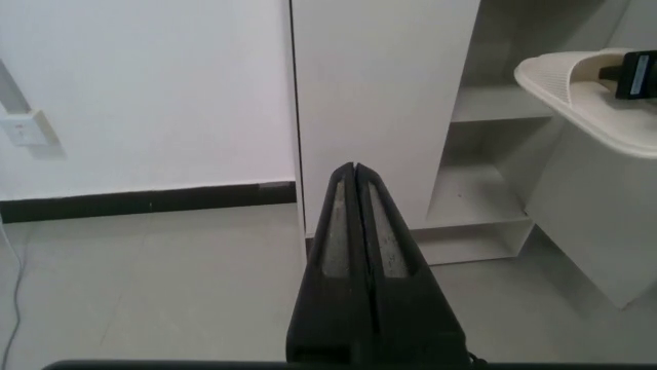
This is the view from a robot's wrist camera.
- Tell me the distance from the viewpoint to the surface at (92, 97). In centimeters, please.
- about 60.4 centimeters
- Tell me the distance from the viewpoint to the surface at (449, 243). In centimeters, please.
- about 69.6 centimeters
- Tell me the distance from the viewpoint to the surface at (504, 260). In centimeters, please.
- about 69.3 centimeters
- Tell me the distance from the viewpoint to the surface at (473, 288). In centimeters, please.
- about 64.4 centimeters
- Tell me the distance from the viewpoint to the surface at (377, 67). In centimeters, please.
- about 40.3 centimeters
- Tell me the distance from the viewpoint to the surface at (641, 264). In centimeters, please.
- about 43.1 centimeters
